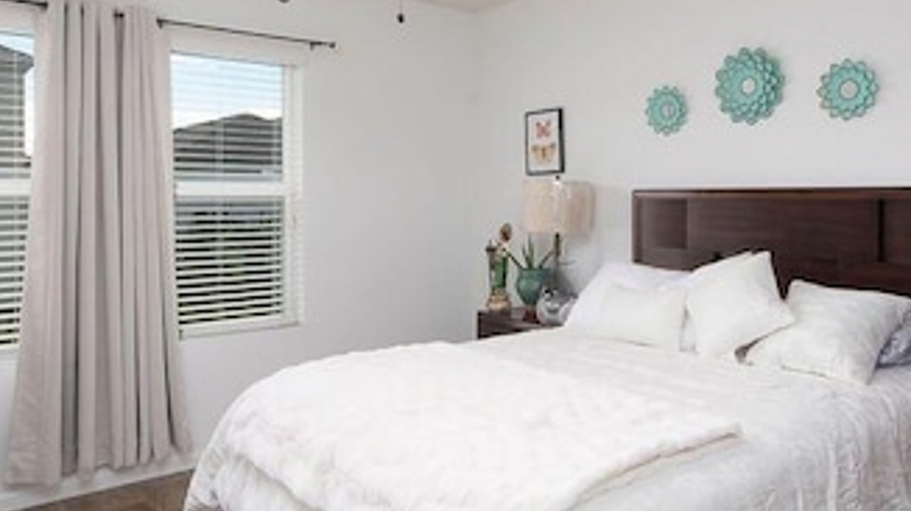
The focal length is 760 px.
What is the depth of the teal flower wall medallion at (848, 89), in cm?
317.2
